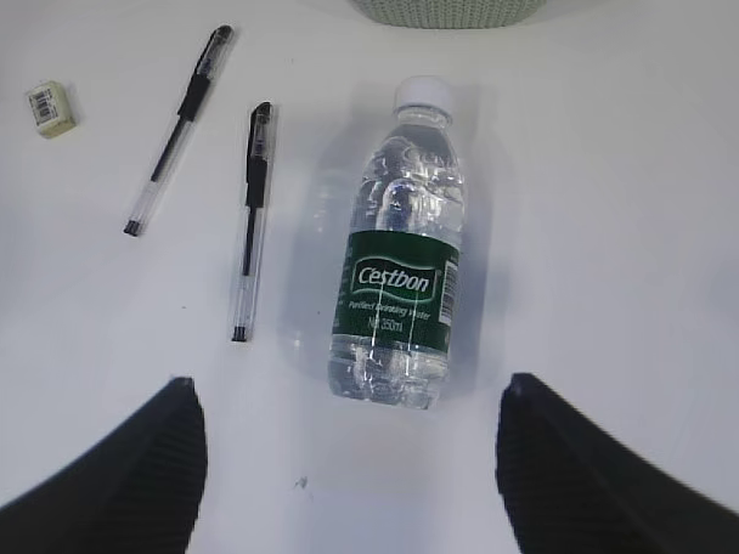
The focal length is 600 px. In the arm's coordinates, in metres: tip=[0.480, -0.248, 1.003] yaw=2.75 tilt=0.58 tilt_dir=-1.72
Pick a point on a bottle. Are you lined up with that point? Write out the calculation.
Bottle: pixel (400, 273)
Going straight down, the gripper lands at: (393, 367)
Error right in the picture: about 0.003 m
Error up in the picture: about 0.045 m
Picture right, in the arm's axes = (cos(yaw), sin(yaw)) = (cos(2.75), sin(2.75)) = (-0.924, 0.382)
Picture up, in the arm's axes = (-sin(yaw), cos(yaw)) = (-0.382, -0.924)
Move = error right * picture right + error up * picture up = 0.003 * (-0.924, 0.382) + 0.045 * (-0.382, -0.924) = (-0.020, -0.040) m
New position = tip + move = (0.480, -0.248) + (-0.020, -0.040) = (0.460, -0.288) m
Distance to move = sqrt((-0.020)^2 + (-0.040)^2) = 0.045 m
Lined up (within 0.02 m)? 0.045 >= 0.02, so no
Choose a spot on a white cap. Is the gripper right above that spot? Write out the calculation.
White cap: pixel (429, 91)
Going straight down, the gripper lands at: (393, 367)
Error right in the picture: about 0.020 m
Error up in the picture: about 0.146 m
Picture right, in the arm's axes = (cos(yaw), sin(yaw)) = (cos(2.75), sin(2.75)) = (-0.924, 0.382)
Picture up, in the arm's axes = (-sin(yaw), cos(yaw)) = (-0.382, -0.924)
Move = error right * picture right + error up * picture up = 0.020 * (-0.924, 0.382) + 0.146 * (-0.382, -0.924) = (-0.074, -0.127) m
New position = tip + move = (0.480, -0.248) + (-0.074, -0.127) = (0.406, -0.375) m
Distance to move = sqrt((-0.074)^2 + (-0.127)^2) = 0.147 m
Lined up (within 0.02 m)? 0.147 >= 0.02, so no
